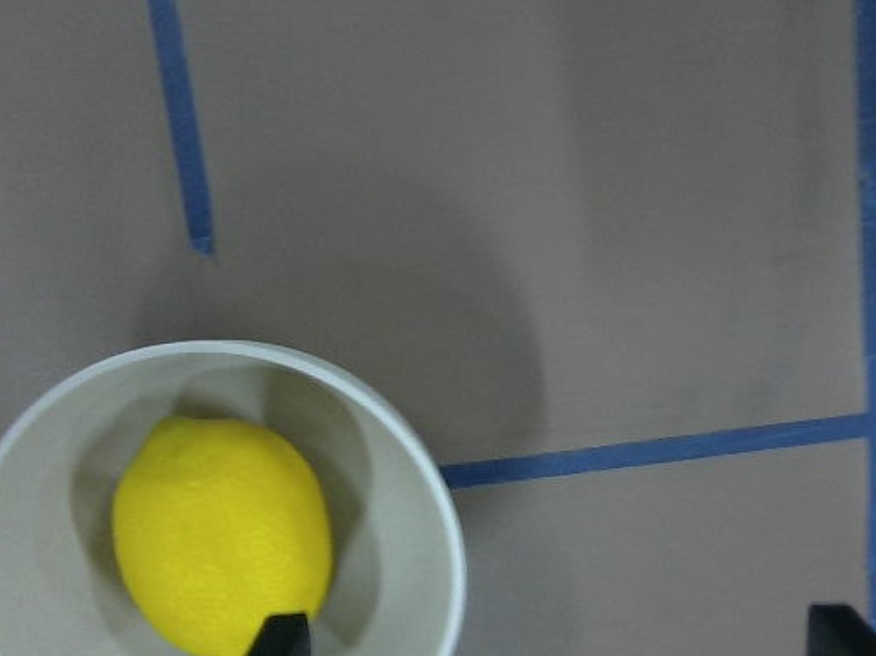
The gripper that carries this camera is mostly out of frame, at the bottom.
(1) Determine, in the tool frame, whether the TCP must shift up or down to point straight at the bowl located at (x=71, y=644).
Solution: down
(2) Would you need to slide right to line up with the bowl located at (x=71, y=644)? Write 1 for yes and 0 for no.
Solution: 0
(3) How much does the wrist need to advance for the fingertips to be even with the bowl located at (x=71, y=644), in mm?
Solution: 111 millimeters
